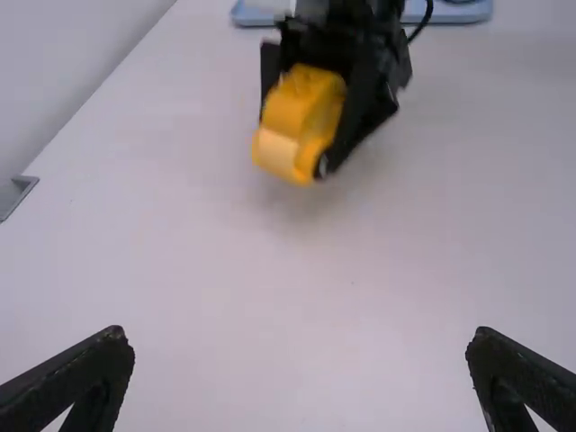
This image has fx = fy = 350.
Question: depth from camera for the curved yellow plastic block located at (302,107)
Roughly is fine.
Answer: Its depth is about 228 mm.

Question: Set the gripper width for the curved yellow plastic block located at (302,107): how wide is it? Roughly is fine.
Answer: Probably around 51 mm.

Question: How long is the curved yellow plastic block located at (302,107) physically? Roughly is fine.
Answer: I'd put the curved yellow plastic block located at (302,107) at 81 mm.

